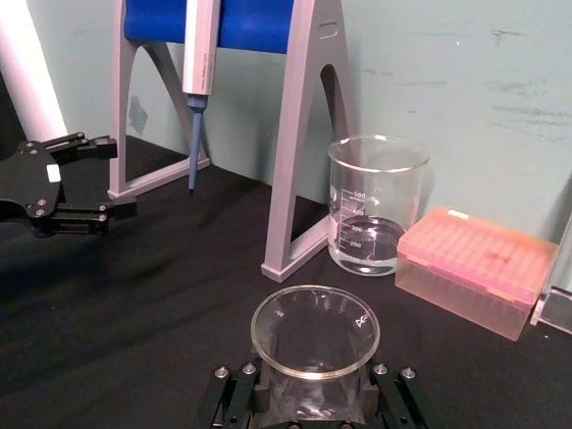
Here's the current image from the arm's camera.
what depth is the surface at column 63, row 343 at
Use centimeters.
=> 33.3 cm
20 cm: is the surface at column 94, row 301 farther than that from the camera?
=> Yes
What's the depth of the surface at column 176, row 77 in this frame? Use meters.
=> 0.560 m
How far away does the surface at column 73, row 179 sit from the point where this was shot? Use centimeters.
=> 61.1 cm
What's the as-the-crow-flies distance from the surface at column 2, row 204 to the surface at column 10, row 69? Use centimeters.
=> 78.2 cm
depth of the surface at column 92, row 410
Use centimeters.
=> 28.0 cm
